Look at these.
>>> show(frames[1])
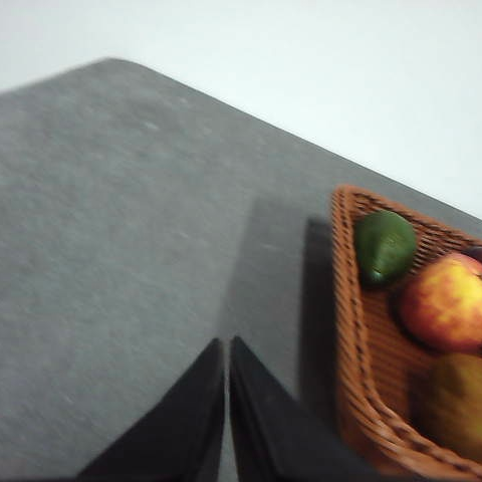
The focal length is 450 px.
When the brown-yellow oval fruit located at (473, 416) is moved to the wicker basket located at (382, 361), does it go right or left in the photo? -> Left.
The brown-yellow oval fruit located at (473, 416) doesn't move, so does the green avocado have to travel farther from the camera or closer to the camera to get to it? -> Closer.
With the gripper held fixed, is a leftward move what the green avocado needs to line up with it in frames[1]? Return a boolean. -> True
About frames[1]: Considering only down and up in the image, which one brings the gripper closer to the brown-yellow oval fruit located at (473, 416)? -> Down.
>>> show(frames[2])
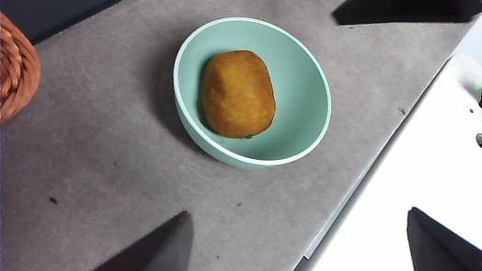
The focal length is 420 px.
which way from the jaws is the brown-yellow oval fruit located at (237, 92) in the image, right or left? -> Left.
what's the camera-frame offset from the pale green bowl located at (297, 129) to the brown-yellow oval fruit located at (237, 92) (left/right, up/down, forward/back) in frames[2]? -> 0.043 meters to the left, 0.028 meters up, 0.032 meters back.
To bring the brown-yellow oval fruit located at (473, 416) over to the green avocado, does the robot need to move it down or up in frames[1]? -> Up.
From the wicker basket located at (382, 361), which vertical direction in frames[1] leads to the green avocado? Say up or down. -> Up.
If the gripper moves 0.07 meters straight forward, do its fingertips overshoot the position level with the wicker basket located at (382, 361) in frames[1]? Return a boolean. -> False
